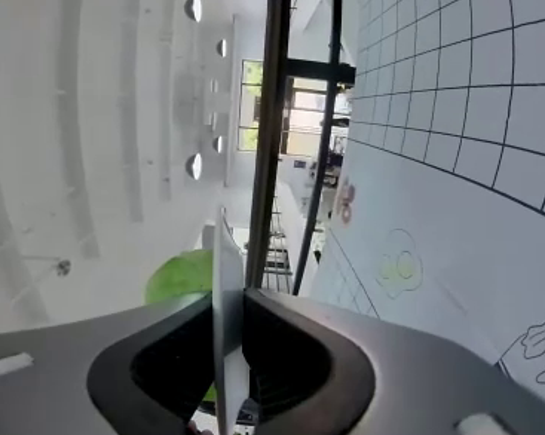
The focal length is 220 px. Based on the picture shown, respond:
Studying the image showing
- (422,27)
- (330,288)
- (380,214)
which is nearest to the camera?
(422,27)

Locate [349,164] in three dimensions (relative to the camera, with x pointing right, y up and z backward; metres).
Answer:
(0.224, 0.148, -0.624)

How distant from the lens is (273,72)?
64.8 centimetres

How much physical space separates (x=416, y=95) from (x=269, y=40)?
1.756 feet

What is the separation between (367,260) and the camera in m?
0.513

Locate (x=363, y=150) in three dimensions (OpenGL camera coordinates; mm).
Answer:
(235, 163, -545)

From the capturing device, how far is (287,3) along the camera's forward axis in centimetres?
54.9

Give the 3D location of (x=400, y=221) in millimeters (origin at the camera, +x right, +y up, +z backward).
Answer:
(236, -14, -400)

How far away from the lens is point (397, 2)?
0.311 metres

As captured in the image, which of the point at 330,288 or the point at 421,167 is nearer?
the point at 421,167

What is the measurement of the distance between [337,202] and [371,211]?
0.695ft

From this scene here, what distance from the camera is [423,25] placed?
0.877 ft

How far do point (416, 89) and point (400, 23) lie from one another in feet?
0.525

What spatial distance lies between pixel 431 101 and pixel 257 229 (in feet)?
2.376

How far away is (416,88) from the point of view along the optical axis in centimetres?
32.6

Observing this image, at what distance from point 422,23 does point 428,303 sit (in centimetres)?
45.5

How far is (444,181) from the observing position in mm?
291

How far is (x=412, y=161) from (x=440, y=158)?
69 millimetres

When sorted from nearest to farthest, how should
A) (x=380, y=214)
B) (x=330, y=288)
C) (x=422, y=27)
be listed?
(x=422, y=27) < (x=380, y=214) < (x=330, y=288)

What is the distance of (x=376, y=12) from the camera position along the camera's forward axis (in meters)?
0.391

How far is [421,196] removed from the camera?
344mm

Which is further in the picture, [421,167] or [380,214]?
[380,214]
